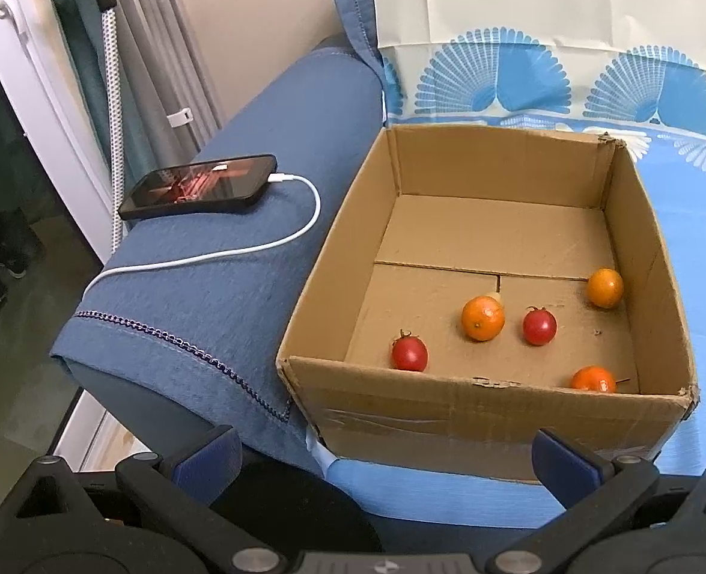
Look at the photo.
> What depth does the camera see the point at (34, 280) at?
Roughly 1.318 metres
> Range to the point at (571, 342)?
Roughly 0.376 metres
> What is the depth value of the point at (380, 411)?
Roughly 0.304 metres
